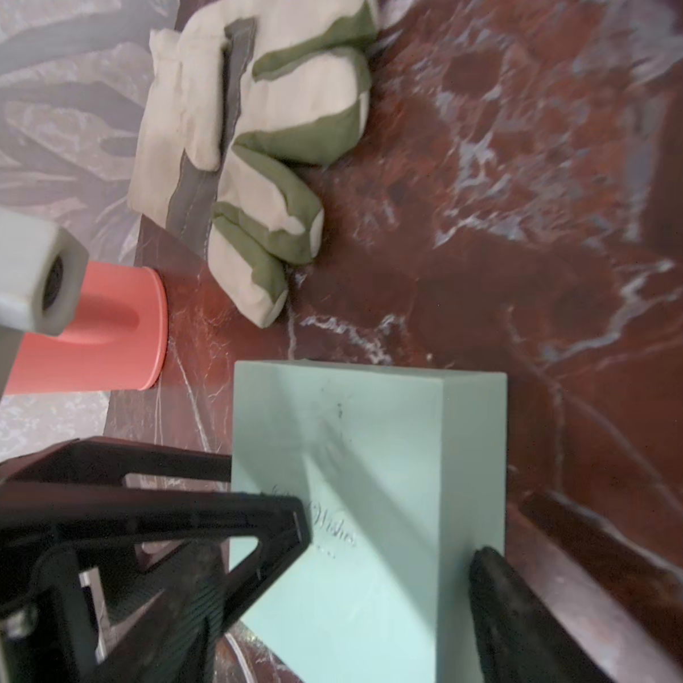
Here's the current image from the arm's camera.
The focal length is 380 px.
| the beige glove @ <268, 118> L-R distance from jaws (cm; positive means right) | -3.6 |
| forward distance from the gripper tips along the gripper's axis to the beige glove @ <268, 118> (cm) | 14.1 |
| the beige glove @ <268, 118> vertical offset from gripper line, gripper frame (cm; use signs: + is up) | 9.5 |
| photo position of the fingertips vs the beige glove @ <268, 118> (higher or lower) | lower |
